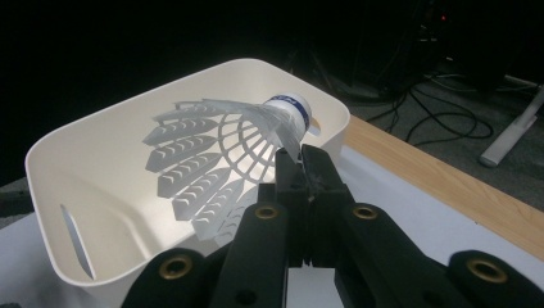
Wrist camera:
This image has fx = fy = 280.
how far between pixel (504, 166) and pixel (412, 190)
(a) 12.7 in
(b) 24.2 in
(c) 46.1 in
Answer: (c) 46.1 in
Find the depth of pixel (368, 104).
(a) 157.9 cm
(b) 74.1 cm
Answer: (a) 157.9 cm
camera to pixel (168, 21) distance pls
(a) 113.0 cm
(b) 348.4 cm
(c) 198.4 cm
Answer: (a) 113.0 cm
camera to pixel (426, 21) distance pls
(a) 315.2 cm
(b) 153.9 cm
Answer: (b) 153.9 cm
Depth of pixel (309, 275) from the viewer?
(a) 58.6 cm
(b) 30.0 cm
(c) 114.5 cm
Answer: (b) 30.0 cm
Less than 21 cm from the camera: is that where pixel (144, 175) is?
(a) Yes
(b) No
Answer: (b) No
